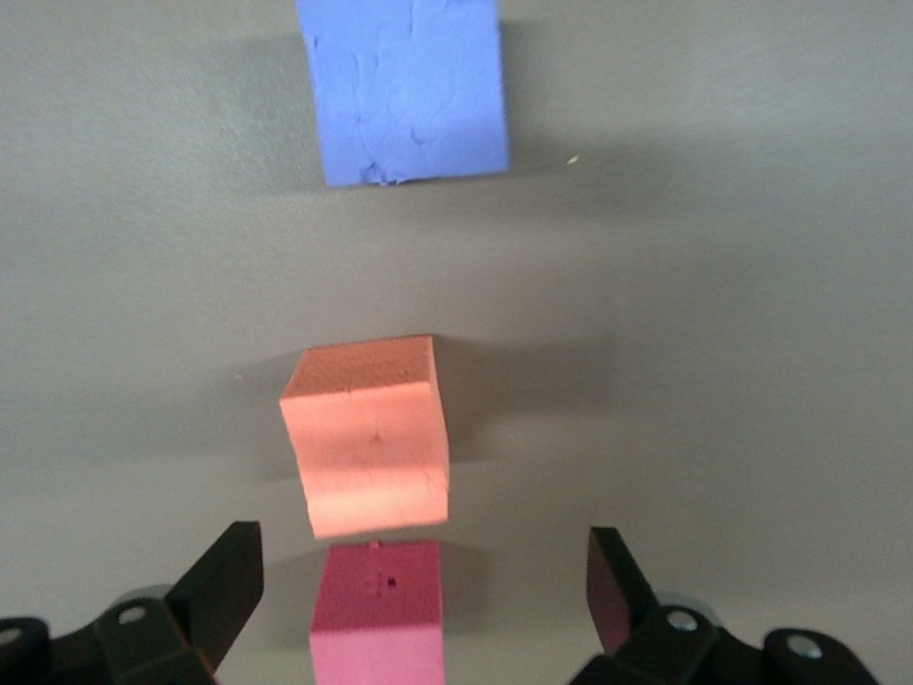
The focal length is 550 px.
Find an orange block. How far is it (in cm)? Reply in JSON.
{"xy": [370, 428], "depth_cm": 21.6}
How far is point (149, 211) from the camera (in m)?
0.237
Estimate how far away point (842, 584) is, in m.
0.334
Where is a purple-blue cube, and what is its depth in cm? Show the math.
Pixel: (404, 89)
Opposite edges: (313, 94), (502, 82)
Size in pixels = sqrt((502 - 313)^2 + (94 - 82)^2) = 189 px
Actual size ≈ 6.0 cm
Distance from the camera = focal length * actual size / size in pixels = 550 * 6.0 / 189 = 17.5 cm
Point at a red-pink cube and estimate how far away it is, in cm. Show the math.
Pixel: (378, 614)
Opposite edges: (313, 612), (442, 612)
Size in pixels = 442 - 313 = 129 px
Actual size ≈ 6.1 cm
Distance from the camera = focal length * actual size / size in pixels = 550 * 6.1 / 129 = 26.0 cm
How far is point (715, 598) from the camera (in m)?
0.331
